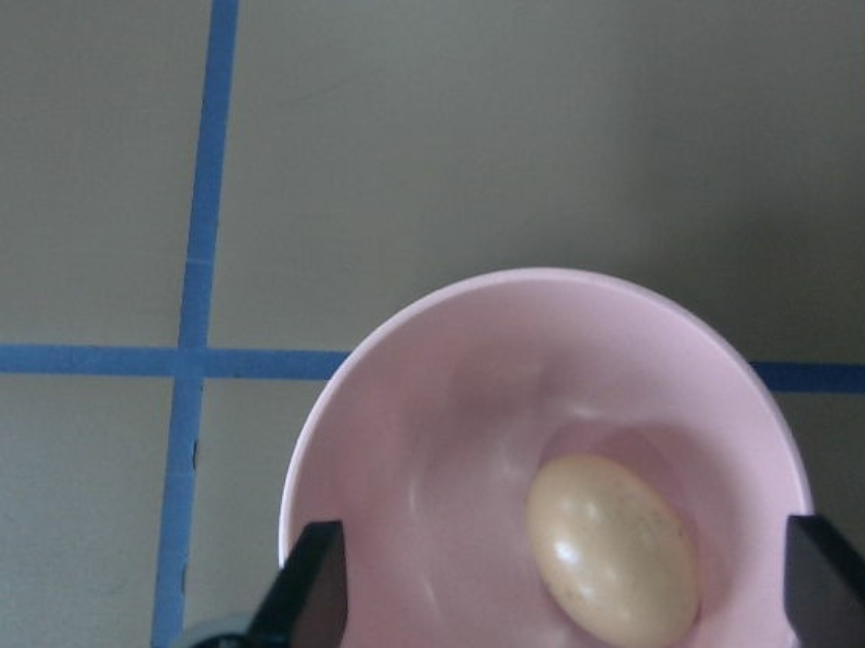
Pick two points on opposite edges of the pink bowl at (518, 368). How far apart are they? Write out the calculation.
Physical span ≈ 13.1 cm
Opposite edges: (292, 458), (798, 458)
Span in the image = 798 − 292 = 506 px
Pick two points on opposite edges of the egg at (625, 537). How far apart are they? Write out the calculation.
Physical span ≈ 4.2 cm
Opposite edges: (560, 604), (663, 500)
Span in the image = √((663 − 560)² + (604 − 500)²) = 146 px
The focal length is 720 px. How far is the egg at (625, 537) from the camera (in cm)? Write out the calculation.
Depth = focal length × physical span ÷ span in the image = 720 × 4.2 ÷ 146 = 20.7 cm
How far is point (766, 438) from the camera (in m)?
0.190
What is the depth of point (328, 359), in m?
0.243
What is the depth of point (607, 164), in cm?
25.1
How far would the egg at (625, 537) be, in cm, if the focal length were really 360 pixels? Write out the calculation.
Depth = focal length × physical span ÷ span in the image = 360 × 4.2 ÷ 146 = 10.4 cm
